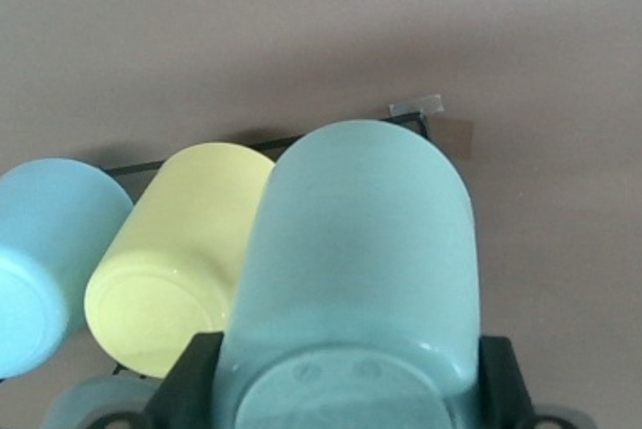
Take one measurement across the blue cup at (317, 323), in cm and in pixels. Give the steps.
Real span ≈ 5.5 cm
Edges: (230, 322), (479, 326)
Span in the image = √((479 - 230)² + (326 - 322)²) = 249 px
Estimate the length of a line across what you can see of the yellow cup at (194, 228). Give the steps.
Real span ≈ 10.1 cm
Edges: (126, 366), (236, 145)
Span in the image = √((236 - 126)² + (366 - 145)²) = 247 px
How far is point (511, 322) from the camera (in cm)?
41.1
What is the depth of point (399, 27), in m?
0.367
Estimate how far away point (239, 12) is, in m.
0.369
